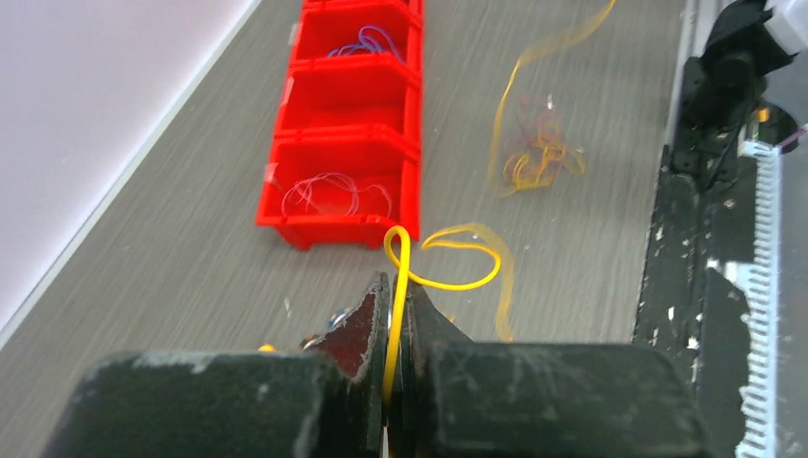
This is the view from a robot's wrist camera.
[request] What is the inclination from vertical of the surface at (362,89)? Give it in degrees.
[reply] 1
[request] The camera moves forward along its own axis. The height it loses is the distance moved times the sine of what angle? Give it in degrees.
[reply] 63
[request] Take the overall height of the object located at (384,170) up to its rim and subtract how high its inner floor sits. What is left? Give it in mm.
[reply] 76
